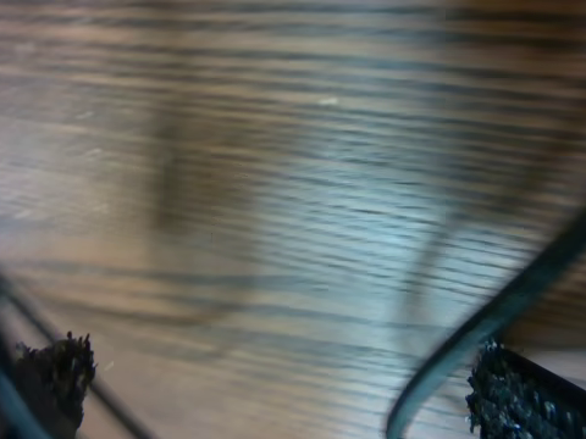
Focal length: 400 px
Question: How far is it from the spot at <315, 220> over to the spot at <239, 354>? Report lengths in centimeters. Format: JSON
Answer: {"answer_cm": 6.6}

Question: Distance between the spot at <189, 181> and the spot at <423, 35> please
Report lengths in centimeters. Format: JSON
Answer: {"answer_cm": 6.0}

Question: How far is the spot at <105, 137> away from the spot at <465, 185>? Report lengths in centimeters. Format: JSON
Answer: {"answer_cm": 8.2}

Question: Tell me the distance from the viewpoint to the spot at <105, 137>. Report lengths in centimeters. Format: JSON
Answer: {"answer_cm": 9.6}

Question: Say the depth of the spot at <465, 185>. Report lengths in centimeters. Format: JSON
Answer: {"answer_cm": 7.4}

Question: How far back from the spot at <423, 35> is the spot at <21, 22> along the optical axis? Report lengths in centimeters. Format: JSON
Answer: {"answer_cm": 2.2}

